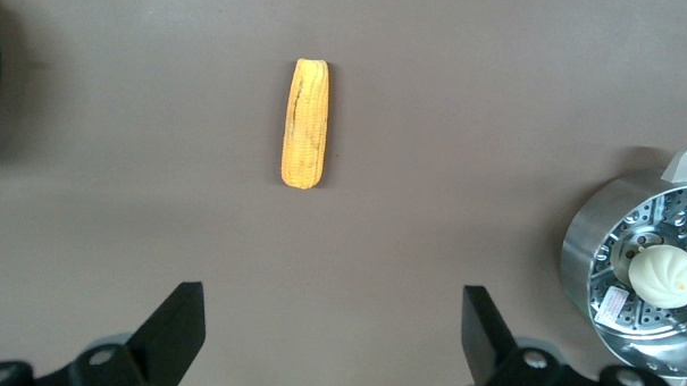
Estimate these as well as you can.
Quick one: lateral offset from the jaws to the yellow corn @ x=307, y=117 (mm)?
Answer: From here, 54 millimetres left.
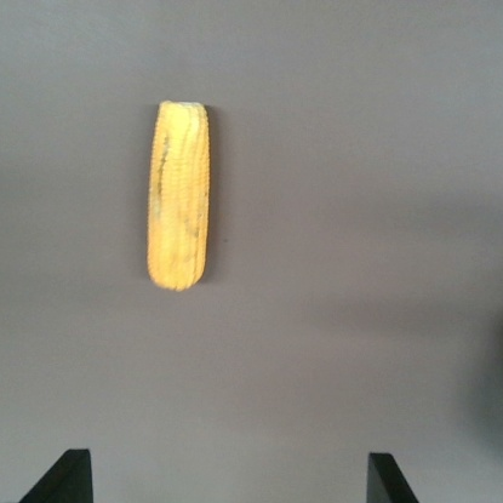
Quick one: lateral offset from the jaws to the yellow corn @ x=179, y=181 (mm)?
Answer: From here, 54 millimetres left.
